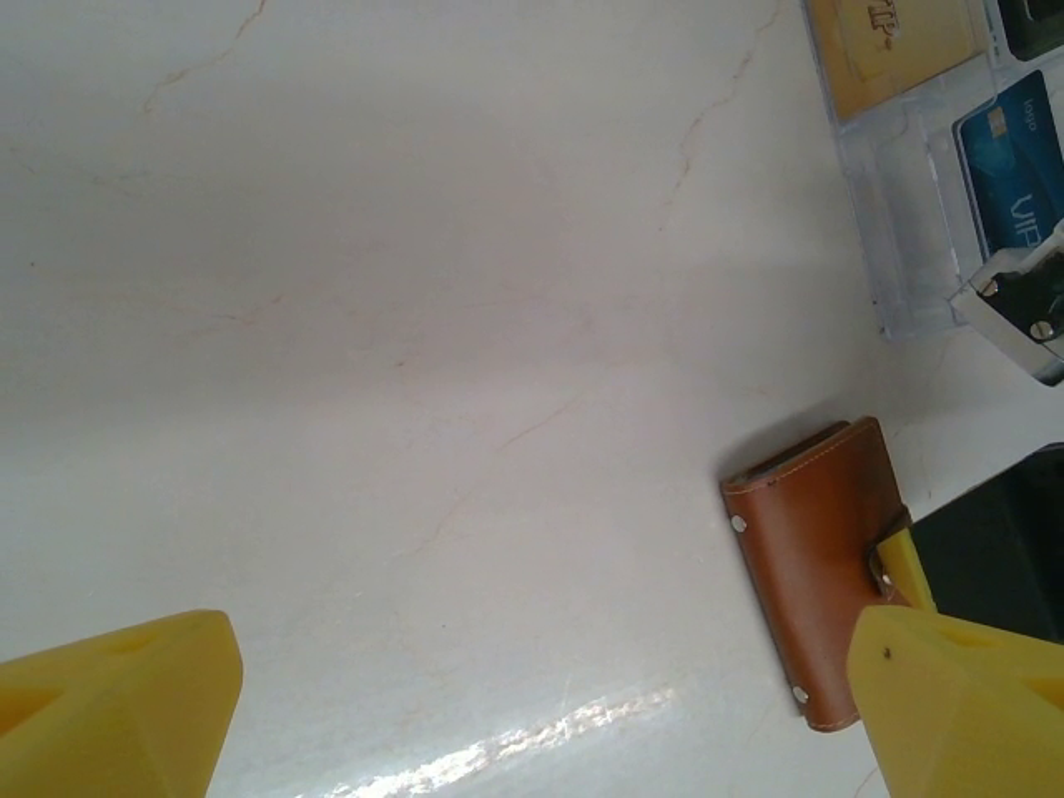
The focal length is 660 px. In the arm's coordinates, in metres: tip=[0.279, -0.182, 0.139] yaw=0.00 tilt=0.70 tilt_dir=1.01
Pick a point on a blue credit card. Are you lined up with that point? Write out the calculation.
Blue credit card: pixel (1011, 165)
Going straight down, the gripper lands at: (381, 556)
Error right in the image ≈ 0.240 m
Error up in the image ≈ 0.149 m
Image right, in the arm's axes = (cos(yaw), sin(yaw)) = (cos(0.00), sin(0.00)) = (1.000, 0.000)
Image up, in the arm's axes = (-sin(yaw), cos(yaw)) = (0.000, 1.000)
Move = error right × image right + error up × image up = 0.240 × (1.000, 0.000) + 0.149 × (0.000, 1.000) = (0.240, 0.149) m
Goal = tip + move = (0.279, -0.182) + (0.240, 0.149) = (0.519, -0.033) m
Length of the move = √(0.240² + 0.149²) = 0.282 m
Lined up (within 0.02 m)? 0.282 ≥ 0.02, so no
